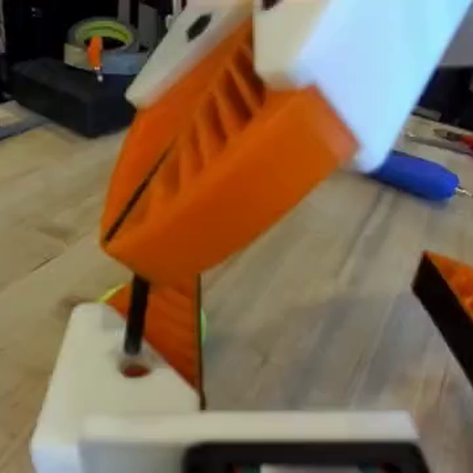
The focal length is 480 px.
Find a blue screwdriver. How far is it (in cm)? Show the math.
Pixel: (414, 175)
Opposite edges: (417, 194), (429, 161)
Apparent span = sqrt((429 - 417)^2 + (194 - 161)^2) = 35 px
Actual span: about 4.4 cm
Distance from the camera = focal length * actual span / apparent span = 480 * 4.4 / 35 = 60.3 cm
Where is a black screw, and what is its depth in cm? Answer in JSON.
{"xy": [197, 26], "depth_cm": 16.9}
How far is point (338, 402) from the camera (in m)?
0.35
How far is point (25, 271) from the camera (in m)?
0.42
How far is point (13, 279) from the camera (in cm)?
41.0
